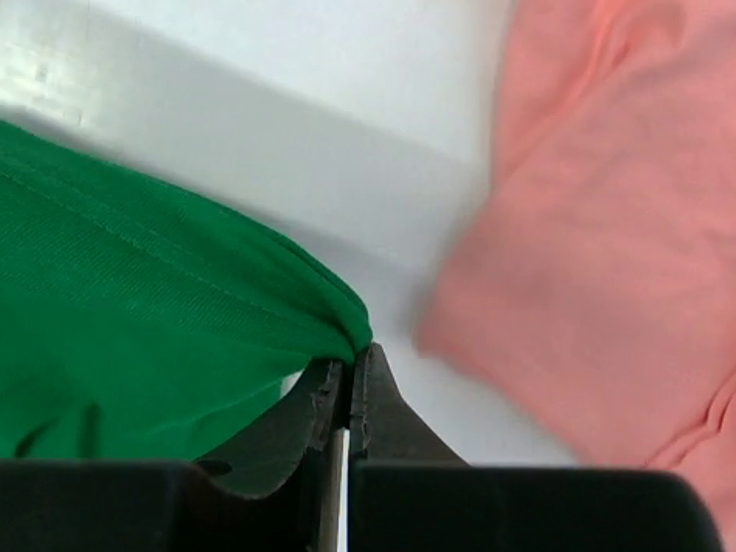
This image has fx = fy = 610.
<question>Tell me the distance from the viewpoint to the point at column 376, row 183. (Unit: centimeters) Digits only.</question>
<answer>24.6</answer>
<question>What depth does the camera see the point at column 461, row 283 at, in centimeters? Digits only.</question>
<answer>24.9</answer>
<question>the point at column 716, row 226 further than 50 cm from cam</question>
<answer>No.</answer>
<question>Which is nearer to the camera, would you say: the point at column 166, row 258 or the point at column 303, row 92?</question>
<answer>point at column 166, row 258</answer>
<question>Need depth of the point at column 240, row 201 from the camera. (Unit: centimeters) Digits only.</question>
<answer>23.4</answer>
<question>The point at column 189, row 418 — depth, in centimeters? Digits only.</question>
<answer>19.3</answer>
